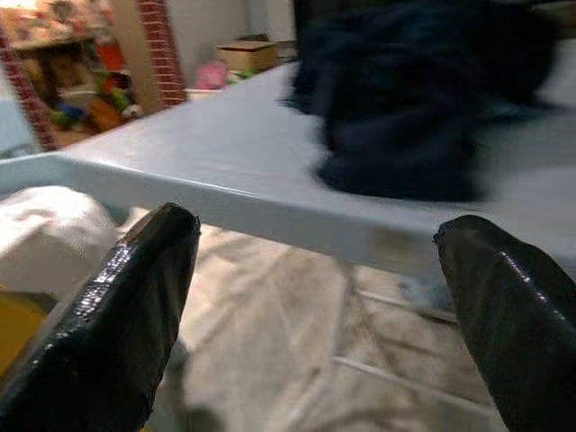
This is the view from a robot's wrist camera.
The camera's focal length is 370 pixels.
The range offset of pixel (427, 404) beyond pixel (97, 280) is 789 mm.
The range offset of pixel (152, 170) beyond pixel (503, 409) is 252 mm.
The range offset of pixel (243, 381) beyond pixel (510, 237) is 878 mm.
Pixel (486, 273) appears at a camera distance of 78 mm.
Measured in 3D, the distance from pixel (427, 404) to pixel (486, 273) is 930 mm.
